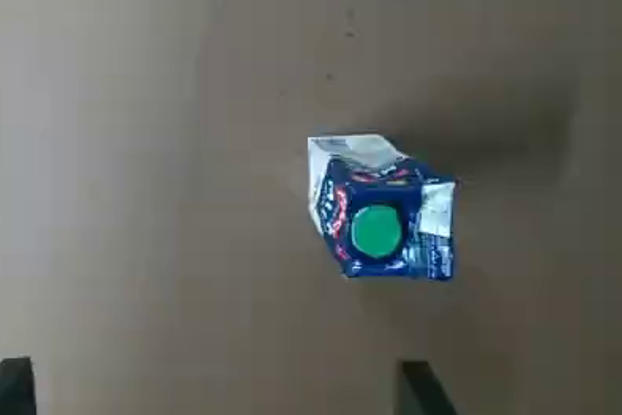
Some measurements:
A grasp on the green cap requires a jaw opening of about 3.3 cm.
